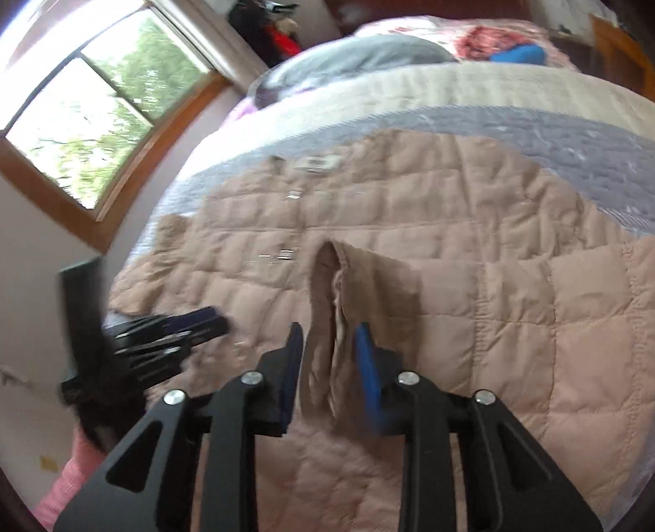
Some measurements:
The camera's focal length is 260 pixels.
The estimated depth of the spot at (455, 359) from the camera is 119 millimeters.
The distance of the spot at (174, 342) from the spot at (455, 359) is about 176 millimeters.
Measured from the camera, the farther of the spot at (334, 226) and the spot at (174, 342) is the spot at (334, 226).
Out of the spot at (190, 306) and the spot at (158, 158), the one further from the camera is the spot at (158, 158).
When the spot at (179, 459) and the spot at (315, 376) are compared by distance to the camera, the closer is the spot at (179, 459).
